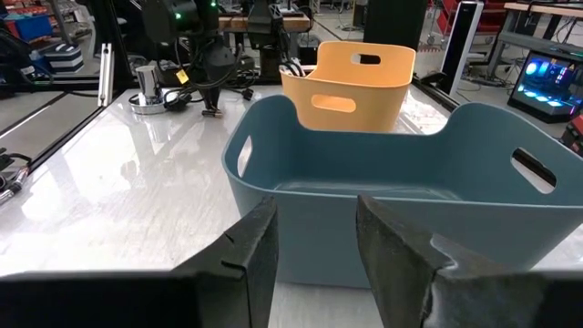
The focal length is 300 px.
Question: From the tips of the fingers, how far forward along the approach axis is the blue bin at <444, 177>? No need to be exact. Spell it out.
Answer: two hundred thirty-four millimetres

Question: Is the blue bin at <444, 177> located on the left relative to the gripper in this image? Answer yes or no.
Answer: no

